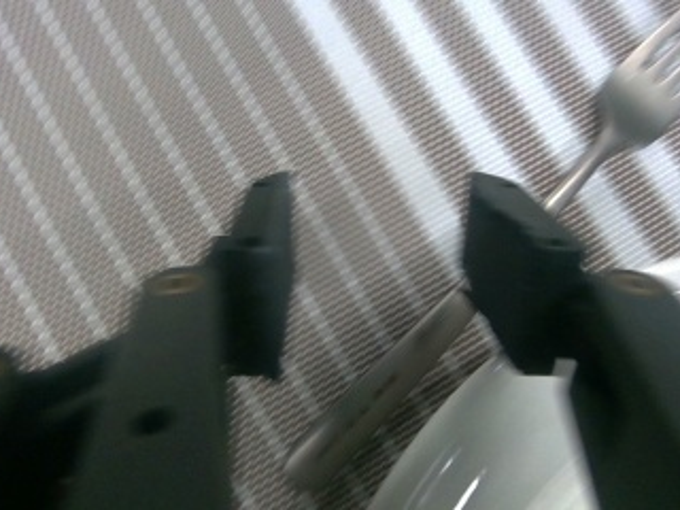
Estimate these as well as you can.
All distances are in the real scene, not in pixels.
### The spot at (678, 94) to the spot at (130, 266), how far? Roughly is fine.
17 cm.

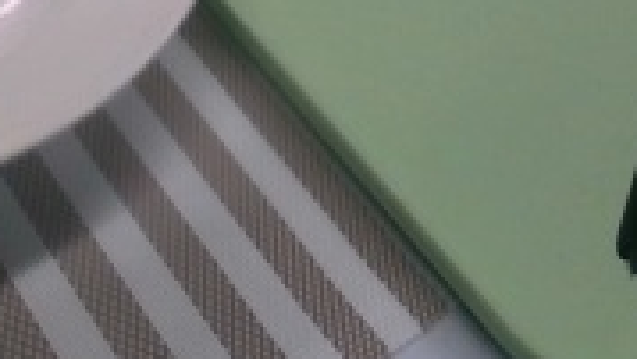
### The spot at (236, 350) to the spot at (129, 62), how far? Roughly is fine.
7 cm.

